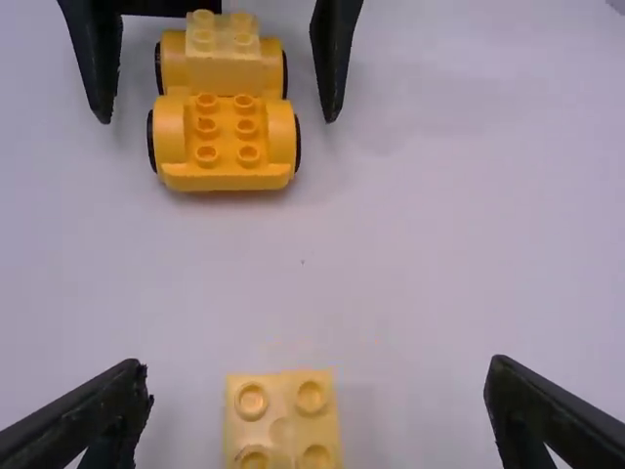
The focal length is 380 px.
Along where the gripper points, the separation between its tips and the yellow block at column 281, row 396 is 0.7 cm.
